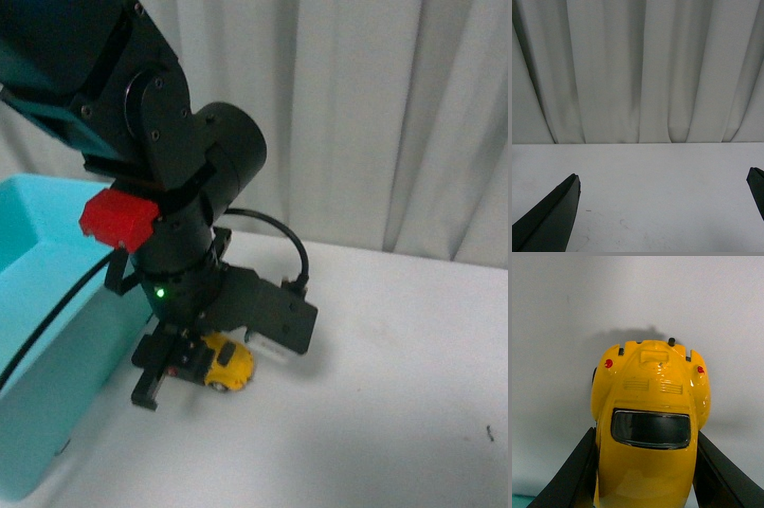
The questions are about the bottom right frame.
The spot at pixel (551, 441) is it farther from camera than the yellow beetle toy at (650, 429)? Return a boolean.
true
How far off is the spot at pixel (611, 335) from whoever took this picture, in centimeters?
10.6
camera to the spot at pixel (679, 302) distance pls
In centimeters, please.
9.5
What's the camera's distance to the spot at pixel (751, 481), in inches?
2.8
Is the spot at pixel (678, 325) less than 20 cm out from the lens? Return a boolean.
true
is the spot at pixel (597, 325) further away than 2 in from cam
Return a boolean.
true
